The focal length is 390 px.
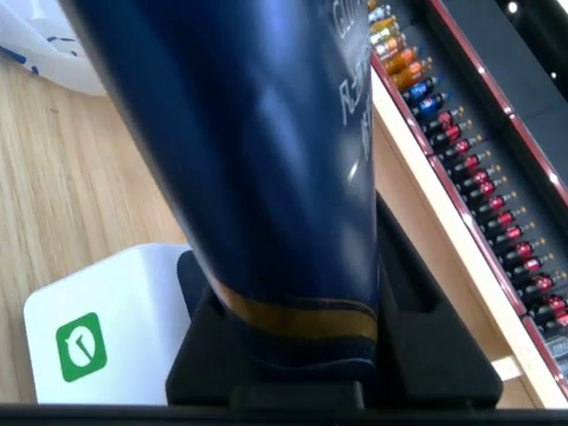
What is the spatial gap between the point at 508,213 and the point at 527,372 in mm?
1634

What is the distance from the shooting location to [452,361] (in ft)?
0.21

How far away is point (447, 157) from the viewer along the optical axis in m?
1.83

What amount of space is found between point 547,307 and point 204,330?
6.675ft

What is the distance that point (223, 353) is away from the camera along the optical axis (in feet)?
0.23

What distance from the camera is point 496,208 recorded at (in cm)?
176.0

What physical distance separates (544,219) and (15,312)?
209.1 centimetres

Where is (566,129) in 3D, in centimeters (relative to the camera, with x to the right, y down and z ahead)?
(135.9, -40.2, 185.4)

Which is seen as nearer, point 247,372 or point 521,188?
point 247,372

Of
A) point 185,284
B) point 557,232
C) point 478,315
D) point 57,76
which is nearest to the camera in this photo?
point 185,284

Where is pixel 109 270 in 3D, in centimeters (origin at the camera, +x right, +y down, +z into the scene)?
(-5.2, 1.7, 11.4)

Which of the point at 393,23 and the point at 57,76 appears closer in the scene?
the point at 57,76

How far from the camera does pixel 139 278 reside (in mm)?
114

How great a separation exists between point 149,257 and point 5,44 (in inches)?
5.30

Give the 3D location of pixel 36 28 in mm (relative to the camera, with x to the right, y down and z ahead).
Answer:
(-109, -81, 168)

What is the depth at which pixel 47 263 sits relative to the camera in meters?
0.16

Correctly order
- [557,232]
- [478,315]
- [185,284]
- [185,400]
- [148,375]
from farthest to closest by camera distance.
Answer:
1. [557,232]
2. [478,315]
3. [185,284]
4. [148,375]
5. [185,400]

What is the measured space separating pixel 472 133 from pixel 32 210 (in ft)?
6.85

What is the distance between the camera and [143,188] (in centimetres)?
24.2

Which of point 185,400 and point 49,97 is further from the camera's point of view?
point 49,97

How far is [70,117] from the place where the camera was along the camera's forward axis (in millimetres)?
213

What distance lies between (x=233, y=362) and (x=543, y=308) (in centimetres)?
203.3

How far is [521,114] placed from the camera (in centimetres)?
187.0
